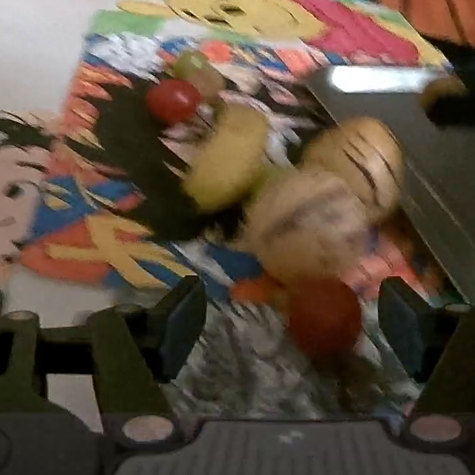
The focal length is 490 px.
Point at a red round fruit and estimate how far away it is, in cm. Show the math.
Position in the image: (174, 101)
Opposite edges: (155, 118), (190, 83)
Apparent span = sqrt((190 - 155)^2 + (118 - 83)^2) = 49 px
Real span ≈ 3.0 cm
Distance = focal length * real span / apparent span = 490 * 3.0 / 49 = 30.0 cm
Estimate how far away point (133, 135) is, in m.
0.271
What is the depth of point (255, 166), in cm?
24.0
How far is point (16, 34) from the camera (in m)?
0.341
